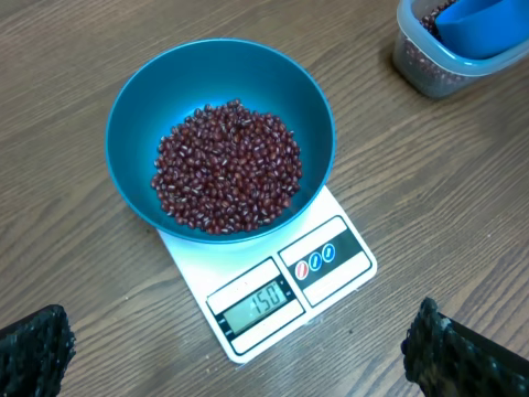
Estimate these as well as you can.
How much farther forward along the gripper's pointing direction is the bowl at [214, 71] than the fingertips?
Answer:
26.0cm from the fingertips.
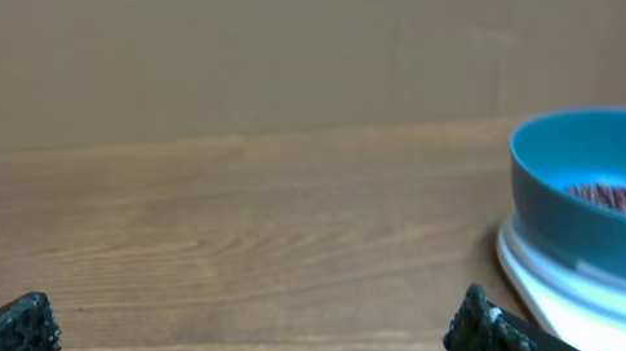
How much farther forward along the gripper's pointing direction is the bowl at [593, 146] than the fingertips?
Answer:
25.3cm from the fingertips.
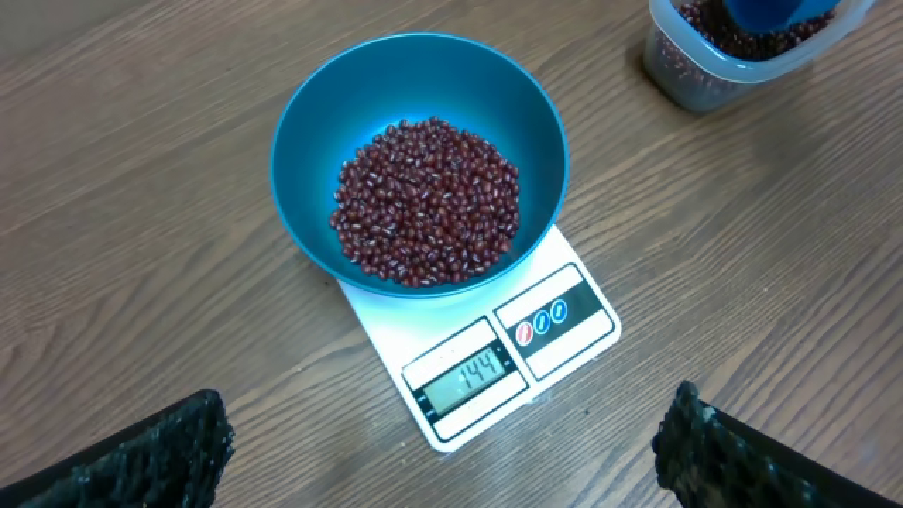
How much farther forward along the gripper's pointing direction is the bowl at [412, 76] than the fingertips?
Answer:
25.9cm from the fingertips.
